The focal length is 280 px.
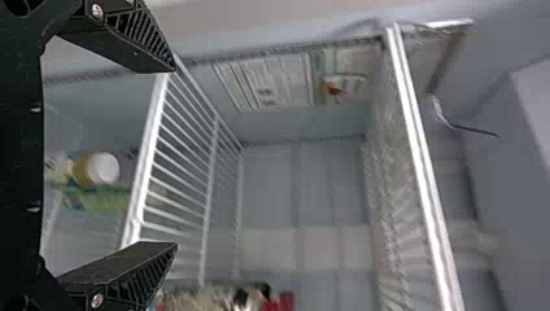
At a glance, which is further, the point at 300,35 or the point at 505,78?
the point at 505,78

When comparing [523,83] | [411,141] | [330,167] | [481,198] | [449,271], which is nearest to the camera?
[449,271]

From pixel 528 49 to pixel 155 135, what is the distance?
50.0 cm

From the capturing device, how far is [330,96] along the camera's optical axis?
0.479 m

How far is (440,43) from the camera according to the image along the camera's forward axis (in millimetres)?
370

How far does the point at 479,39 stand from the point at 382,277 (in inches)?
15.90

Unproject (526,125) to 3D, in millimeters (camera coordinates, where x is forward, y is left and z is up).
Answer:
(395, -349, 41)

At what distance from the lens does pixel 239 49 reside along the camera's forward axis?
38.1 cm

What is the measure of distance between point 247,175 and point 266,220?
11.3 centimetres

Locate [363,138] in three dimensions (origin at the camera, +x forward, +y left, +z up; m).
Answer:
(0.609, -0.182, 0.035)

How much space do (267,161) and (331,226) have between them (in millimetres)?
203

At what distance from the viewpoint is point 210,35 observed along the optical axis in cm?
35.8

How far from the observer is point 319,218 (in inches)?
23.36

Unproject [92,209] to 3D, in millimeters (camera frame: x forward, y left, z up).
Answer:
(499, 334, -99)

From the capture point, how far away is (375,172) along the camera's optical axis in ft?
1.704

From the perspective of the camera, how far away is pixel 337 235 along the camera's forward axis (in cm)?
55.9

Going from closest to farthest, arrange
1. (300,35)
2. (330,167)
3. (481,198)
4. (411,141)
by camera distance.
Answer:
(411,141), (300,35), (481,198), (330,167)

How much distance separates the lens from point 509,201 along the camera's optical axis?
0.439 m

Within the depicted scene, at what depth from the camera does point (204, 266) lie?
0.419 metres

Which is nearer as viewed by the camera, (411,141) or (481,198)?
(411,141)

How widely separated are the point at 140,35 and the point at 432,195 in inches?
9.39

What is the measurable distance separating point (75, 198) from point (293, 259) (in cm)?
41.8

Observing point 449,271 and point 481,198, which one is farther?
point 481,198
